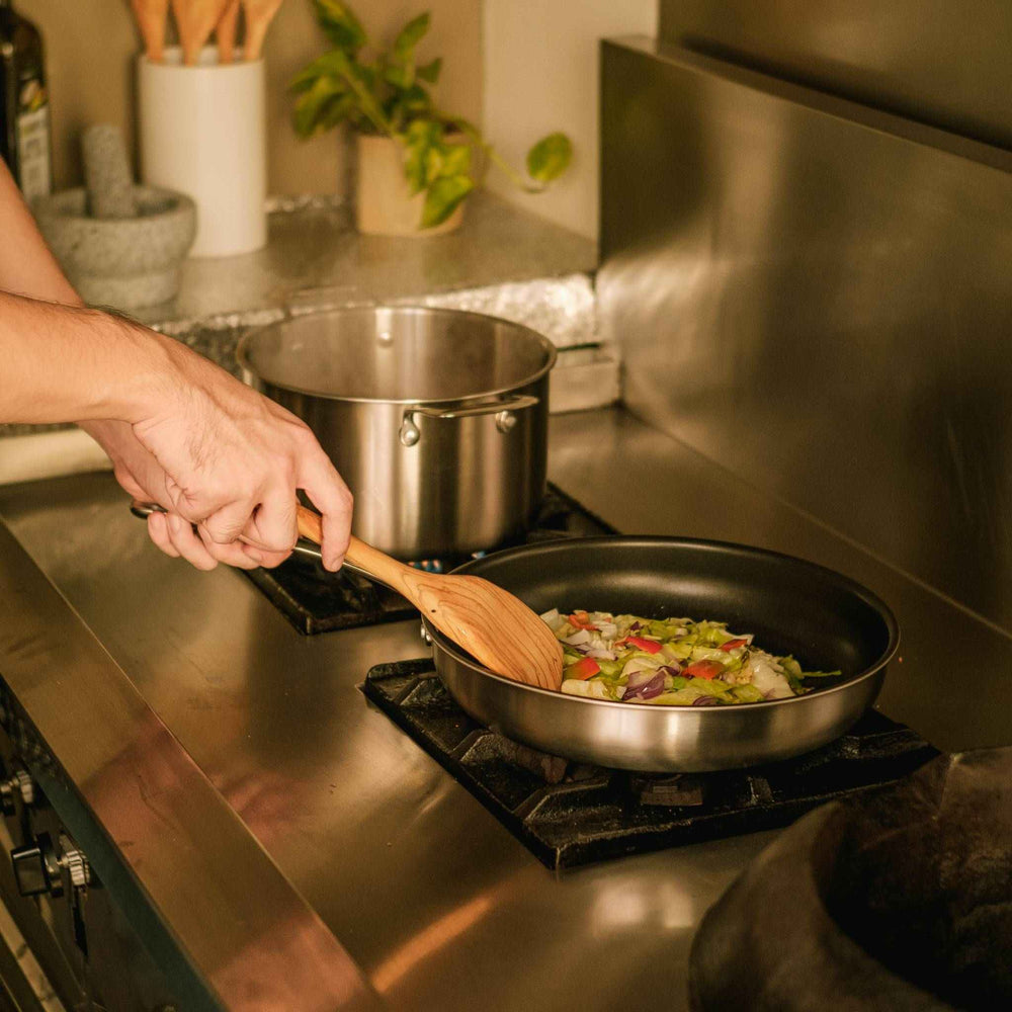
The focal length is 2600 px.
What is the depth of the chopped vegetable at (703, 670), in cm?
176.2
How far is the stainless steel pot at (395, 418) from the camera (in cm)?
192.9
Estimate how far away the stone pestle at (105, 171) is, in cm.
223.3
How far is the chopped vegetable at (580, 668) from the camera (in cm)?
176.9
